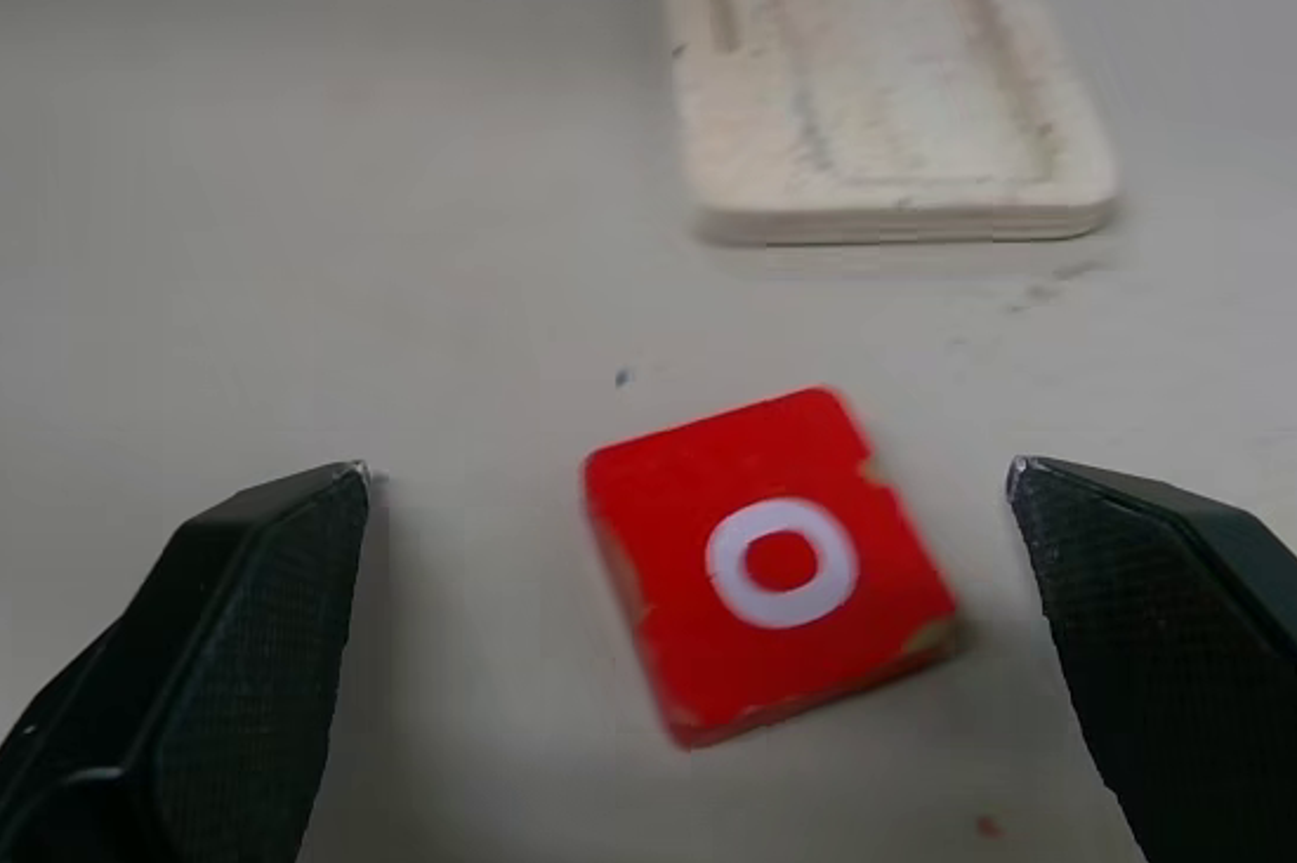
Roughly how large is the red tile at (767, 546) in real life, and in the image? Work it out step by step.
Real size ≈ 3.1 cm
Edges: (720, 417), (823, 700)
Size in pixels = √((823 - 720)² + (700 - 417)²) = 301 px
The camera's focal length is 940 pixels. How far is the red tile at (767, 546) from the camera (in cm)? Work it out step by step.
Depth = focal length × real size / size in pixels = 940 × 3.1 / 301 = 9.7 cm
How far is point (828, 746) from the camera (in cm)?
9.2
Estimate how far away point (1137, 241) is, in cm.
12.4
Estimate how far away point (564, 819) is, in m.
0.09
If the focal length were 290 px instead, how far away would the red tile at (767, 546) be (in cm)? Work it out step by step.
Depth = focal length × real size / size in pixels = 290 × 3.1 / 301 = 3.0 cm
